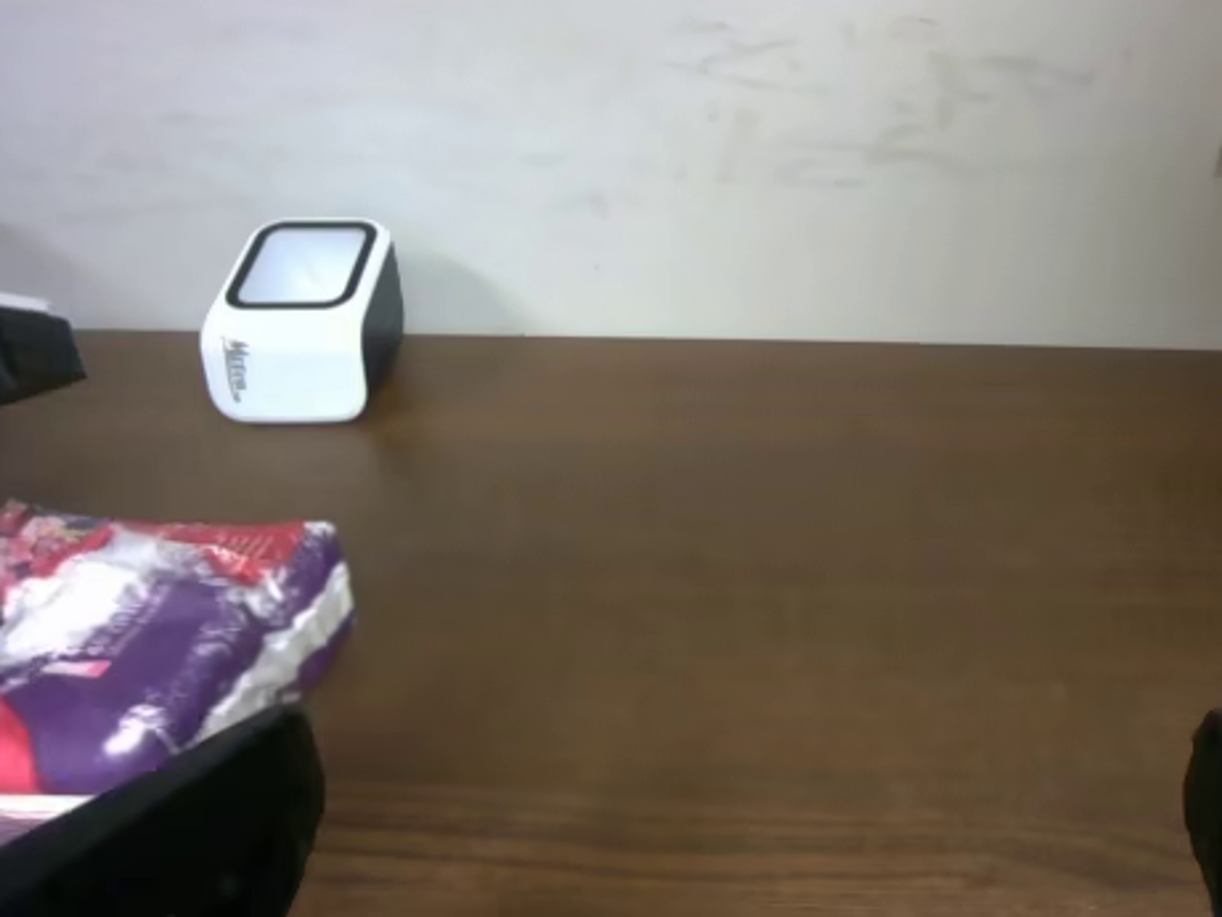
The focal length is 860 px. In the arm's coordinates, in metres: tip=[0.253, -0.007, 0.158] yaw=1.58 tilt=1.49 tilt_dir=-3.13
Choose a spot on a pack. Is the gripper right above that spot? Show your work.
Pack: at (102, 666)
Where the gripper would land: below the picture
Error right in the picture ≈ -0.187 m
Error up in the picture ≈ 0.120 m
Picture right, in the arm's axes = (cos(yaw), sin(yaw)) = (cos(1.58), sin(1.58)) = (-0.009, 1.000)
Picture up, in the arm's axes = (-sin(yaw), cos(yaw)) = (-1.000, -0.009)
Move = error right × picture right + error up × picture up = -0.187 × (-0.009, 1.000) + 0.120 × (-1.000, -0.009) = (-0.118, -0.188) m
Goal = tip + move = (0.253, -0.007) + (-0.118, -0.188) = (0.135, -0.195) m
Length of the move = √((-0.118)² + (-0.188)²) = 0.222 m
Lined up (within 0.02 m)? 0.222 ≥ 0.02, so no
